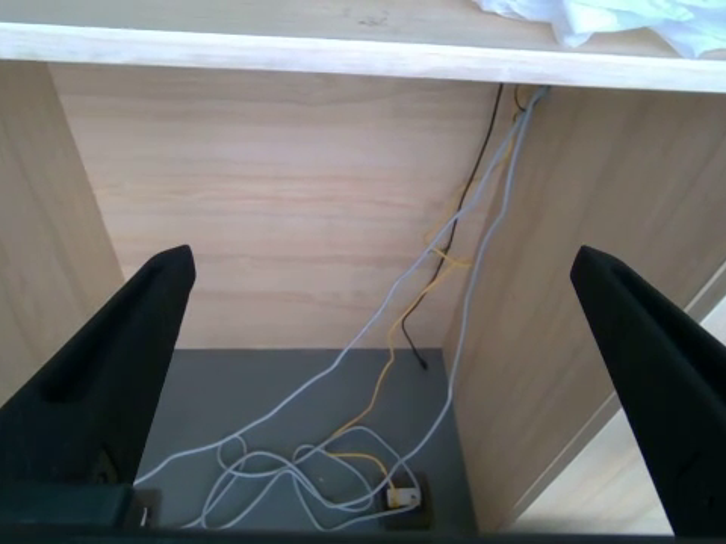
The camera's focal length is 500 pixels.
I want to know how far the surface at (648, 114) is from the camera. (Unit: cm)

About 54.5 centimeters from the camera.

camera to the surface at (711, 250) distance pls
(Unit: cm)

Maybe 45.7 centimeters.

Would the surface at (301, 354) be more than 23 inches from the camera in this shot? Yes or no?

yes

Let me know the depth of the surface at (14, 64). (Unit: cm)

Estimated at 65.7 centimeters.

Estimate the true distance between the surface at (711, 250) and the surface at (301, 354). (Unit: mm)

About 914 millimeters.

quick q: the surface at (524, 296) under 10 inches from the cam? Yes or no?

no

